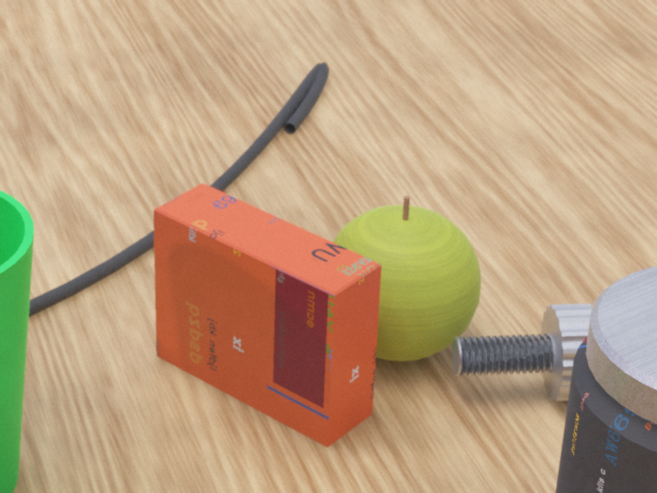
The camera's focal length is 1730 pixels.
depth from camera for point (98, 316)
Measure in m. 0.727
In three-dimensional space, how far apart are the box at pixel (266, 312) and point (51, 62)? Measure in m. 0.333
The bolt at pixel (530, 350) is how far from point (153, 199)? Measure in m. 0.219
Distance of the bolt at pixel (530, 350) from the lens? Measure in m. 0.677
Tell which is farther away: point (293, 95) or point (264, 225). point (293, 95)
For point (153, 199) and the box at pixel (266, 312), whose distance to the camera is larger? point (153, 199)
Report the depth value at point (302, 343). Measure in m. 0.642
